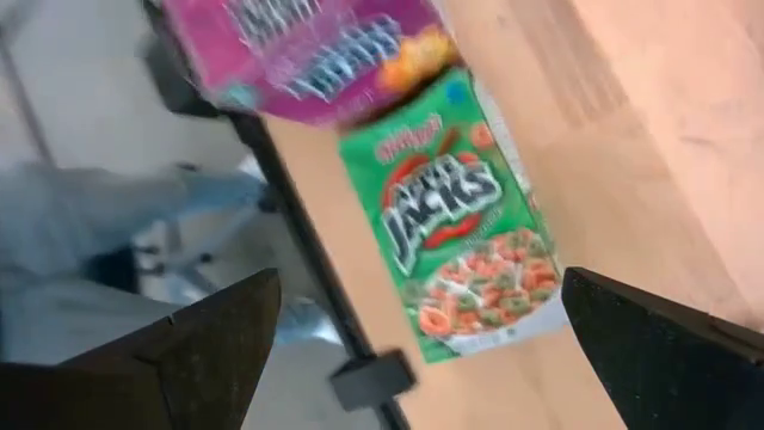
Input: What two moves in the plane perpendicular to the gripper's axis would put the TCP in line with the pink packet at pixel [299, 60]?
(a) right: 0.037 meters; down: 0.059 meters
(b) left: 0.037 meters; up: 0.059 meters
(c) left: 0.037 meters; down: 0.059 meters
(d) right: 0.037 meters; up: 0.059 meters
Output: b
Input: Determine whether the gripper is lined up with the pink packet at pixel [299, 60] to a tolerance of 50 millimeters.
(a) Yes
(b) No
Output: b
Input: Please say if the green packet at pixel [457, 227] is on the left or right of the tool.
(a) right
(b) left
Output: a
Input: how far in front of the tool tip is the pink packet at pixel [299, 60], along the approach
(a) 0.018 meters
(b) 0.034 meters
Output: b
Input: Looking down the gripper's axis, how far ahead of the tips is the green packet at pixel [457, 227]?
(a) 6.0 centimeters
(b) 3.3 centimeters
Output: a
